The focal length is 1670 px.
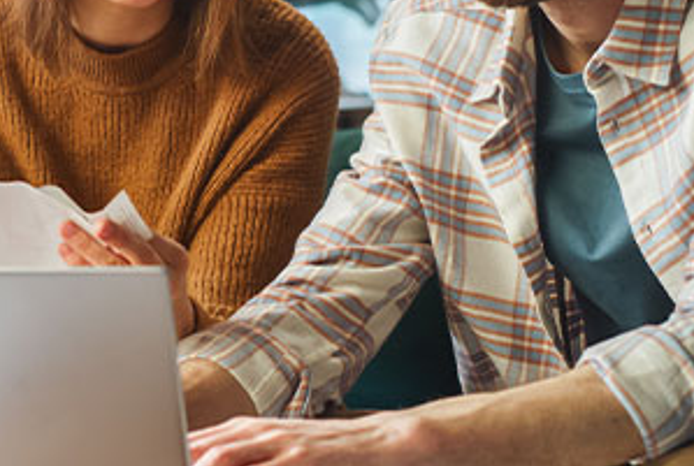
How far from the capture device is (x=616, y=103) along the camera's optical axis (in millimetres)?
1551

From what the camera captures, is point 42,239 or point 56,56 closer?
point 42,239

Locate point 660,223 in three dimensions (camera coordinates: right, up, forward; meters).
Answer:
(0.28, 0.01, 1.52)

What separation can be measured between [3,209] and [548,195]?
541 mm

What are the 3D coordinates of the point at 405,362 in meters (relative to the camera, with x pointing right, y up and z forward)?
(0.08, -0.17, 2.23)

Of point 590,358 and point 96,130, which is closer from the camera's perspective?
point 590,358

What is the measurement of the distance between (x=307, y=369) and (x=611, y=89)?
0.38 m

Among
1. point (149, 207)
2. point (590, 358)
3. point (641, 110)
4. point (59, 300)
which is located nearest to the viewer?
point (59, 300)

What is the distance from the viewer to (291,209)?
1917mm

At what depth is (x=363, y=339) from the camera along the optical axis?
1612 mm

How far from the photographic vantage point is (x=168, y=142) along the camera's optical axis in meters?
1.96

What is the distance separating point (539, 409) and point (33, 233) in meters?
0.47

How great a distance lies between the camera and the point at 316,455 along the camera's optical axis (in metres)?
1.12

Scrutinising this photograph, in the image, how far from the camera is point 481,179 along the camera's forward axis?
166 cm

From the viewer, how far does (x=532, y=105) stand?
5.38ft

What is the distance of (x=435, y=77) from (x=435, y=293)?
570 mm

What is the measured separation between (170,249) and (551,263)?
38 centimetres

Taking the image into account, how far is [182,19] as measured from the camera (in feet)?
6.60

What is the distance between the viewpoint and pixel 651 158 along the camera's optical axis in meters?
1.53

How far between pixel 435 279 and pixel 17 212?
0.88 m

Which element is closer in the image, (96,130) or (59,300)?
(59,300)

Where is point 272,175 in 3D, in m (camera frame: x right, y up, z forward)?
(-0.08, 0.07, 1.91)

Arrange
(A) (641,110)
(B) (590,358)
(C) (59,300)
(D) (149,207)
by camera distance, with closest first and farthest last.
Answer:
(C) (59,300)
(B) (590,358)
(A) (641,110)
(D) (149,207)
